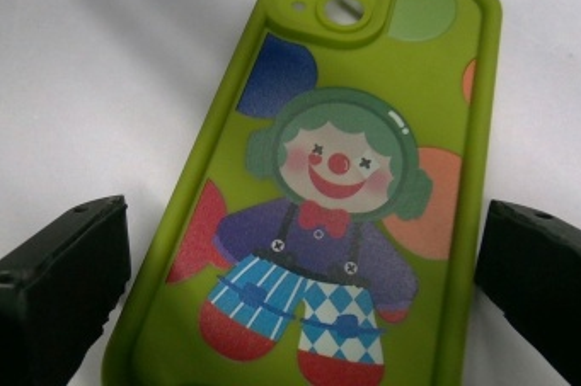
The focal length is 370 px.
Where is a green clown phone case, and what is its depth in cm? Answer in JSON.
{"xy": [302, 288], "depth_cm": 8.6}
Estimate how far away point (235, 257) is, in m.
0.089
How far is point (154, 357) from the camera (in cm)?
8.1
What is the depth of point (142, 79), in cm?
12.1
